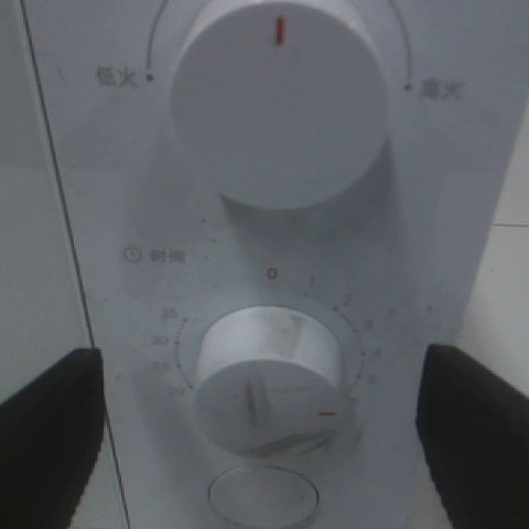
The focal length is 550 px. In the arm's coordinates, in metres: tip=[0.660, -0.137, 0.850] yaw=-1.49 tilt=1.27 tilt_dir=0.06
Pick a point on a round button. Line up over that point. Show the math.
Round button: at (262, 495)
Spot straight below the gripper: (261, 403)
Gap right in the image ≈ 0.006 m
Gap up in the image ≈ 0.015 m (as if seen from straight overhead; perspective puts the point's pixel below the landing spot)
Image right, in the arm's axes = (cos(yaw), sin(yaw)) = (cos(-1.49), sin(-1.49)) = (0.081, -0.997)
Image up, in the arm's axes = (-sin(yaw), cos(yaw)) = (0.997, 0.081)
Move = gap right × image right + gap up × image up = 0.006 × (0.081, -0.997) + 0.015 × (0.997, 0.081) = (0.015, -0.005) m
Goal = tip + move = (0.660, -0.137) + (0.015, -0.005) = (0.675, -0.142) m
Length of the move = √(0.015² + (-0.005)²) = 0.016 m
Already lined up (within 0.02 m)? 0.016 < 0.02, so yes
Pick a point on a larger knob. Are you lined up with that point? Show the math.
Larger knob: at (281, 105)
Spot straight below the gripper: (261, 403)
Gap right in the image ≈ -0.001 m
Gap up in the image ≈ 0.009 m
Image right, in the arm's axes = (cos(yaw), sin(yaw)) = (cos(-1.49), sin(-1.49)) = (0.081, -0.997)
Image up, in the arm's axes = (-sin(yaw), cos(yaw)) = (0.997, 0.081)
Move = gap right × image right + gap up × image up = -0.001 × (0.081, -0.997) + 0.009 × (0.997, 0.081) = (0.009, 0.002) m
Goal = tip + move = (0.660, -0.137) + (0.009, 0.002) = (0.669, -0.135) m
Length of the move = √(0.009² + 0.002²) = 0.009 m
Lined up (within 0.02 m)? 0.009 < 0.02, so yes
